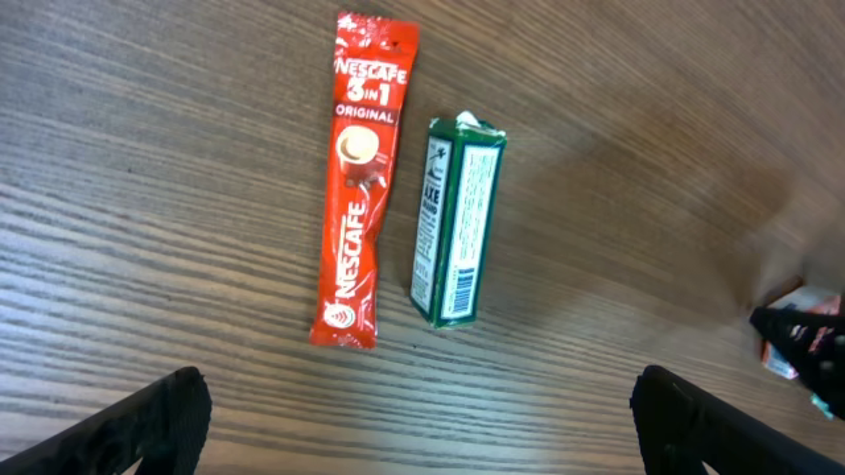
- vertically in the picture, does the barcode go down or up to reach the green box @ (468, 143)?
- Up.
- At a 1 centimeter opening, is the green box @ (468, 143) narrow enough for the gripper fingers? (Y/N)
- N.
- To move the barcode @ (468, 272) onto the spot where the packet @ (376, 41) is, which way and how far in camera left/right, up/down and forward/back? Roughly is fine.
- 4 centimeters left, 10 centimeters up, 2 centimeters back.
